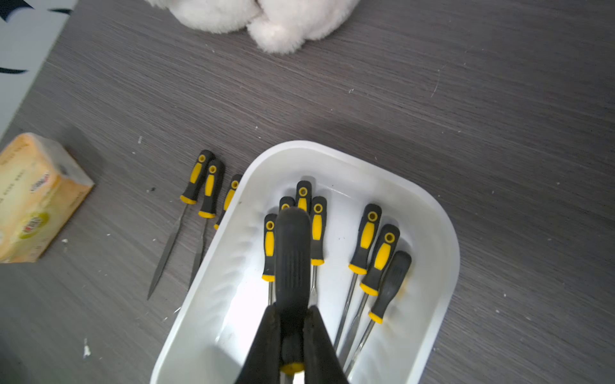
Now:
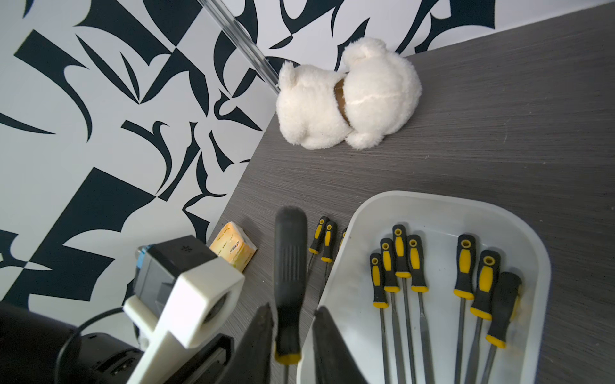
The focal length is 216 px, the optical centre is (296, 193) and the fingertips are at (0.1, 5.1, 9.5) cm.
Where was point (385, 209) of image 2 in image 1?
[291, 161]
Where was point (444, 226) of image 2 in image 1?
[353, 189]
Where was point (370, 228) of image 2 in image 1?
[268, 182]
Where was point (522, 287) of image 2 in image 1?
[411, 267]
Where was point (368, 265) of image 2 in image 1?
[261, 230]
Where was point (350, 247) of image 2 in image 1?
[241, 208]
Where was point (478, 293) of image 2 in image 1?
[371, 269]
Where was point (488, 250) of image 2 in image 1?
[390, 224]
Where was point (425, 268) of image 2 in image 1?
[325, 237]
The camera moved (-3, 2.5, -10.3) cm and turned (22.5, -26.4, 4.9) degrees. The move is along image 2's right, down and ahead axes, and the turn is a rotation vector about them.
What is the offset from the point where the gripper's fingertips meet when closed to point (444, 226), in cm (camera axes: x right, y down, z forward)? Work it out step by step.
Same point in image 1: (353, 189)
Lens distortion: small
Without the rotation = (353, 189) rotated by (-22.5, 26.4, -4.9) degrees = (502, 279)
Disparity in x = 502 - 444 = 58 px
Pixels from centre = 502 - 296 = 206 px
Depth = (focal length * move right - pixels from centre * move ahead) / disparity = (216 * (-3) - 206 * (-10.3)) / 58 = (-648 - (-2121.8)) / 58 = 1473.8 / 58 = 25.4 cm
Right of the camera: about 17.6 cm
Down from the camera: about 3.6 cm
Offset = (right, down, depth) - fingertips = (17.6, 3.6, 25.4) - (0.1, 5.1, 9.5) = (17.5, -1.5, 15.9) cm
If I closed now, would that point be between the fingertips? no
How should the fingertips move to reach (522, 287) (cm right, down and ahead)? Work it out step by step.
Same point in image 1: (411, 267)
Lens distortion: small
Without the rotation = (411, 267) rotated by (-22.5, 26.4, -4.9) degrees = (722, 459)
Disparity in x = 722 - 522 = 200 px
Pixels from centre = 722 - 296 = 426 px
Depth = (focal length * move right - pixels from centre * move ahead) / disparity = (216 * (-3) - 426 * (-10.3)) / 200 = (-648 - (-4387.8)) / 200 = 3739.8 / 200 = 18.7 cm
Right of the camera: about 19.7 cm
Down from the camera: about 7.6 cm
Offset = (right, down, depth) - fingertips = (19.7, 7.6, 18.7) - (0.1, 5.1, 9.5) = (19.6, 2.5, 9.2) cm
If I closed now, would that point be between the fingertips? no
